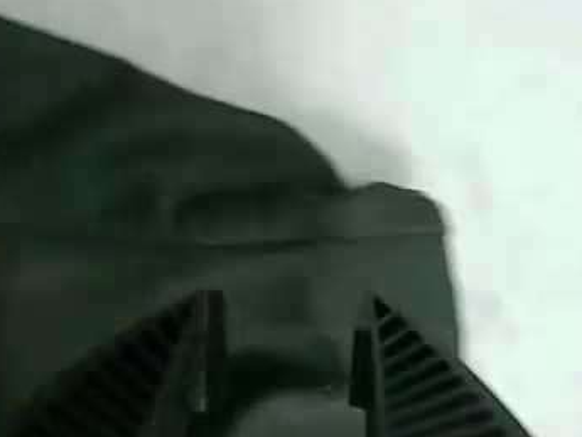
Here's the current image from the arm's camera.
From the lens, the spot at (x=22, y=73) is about 15 centimeters away.
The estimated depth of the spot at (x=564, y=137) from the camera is 16 centimeters.
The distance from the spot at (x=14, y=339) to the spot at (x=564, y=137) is 12 centimeters.
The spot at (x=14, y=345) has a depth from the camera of 16 centimeters.
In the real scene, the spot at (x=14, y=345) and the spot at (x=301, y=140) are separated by 7 centimeters, point to point.
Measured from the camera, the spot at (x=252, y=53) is 16 centimeters away.
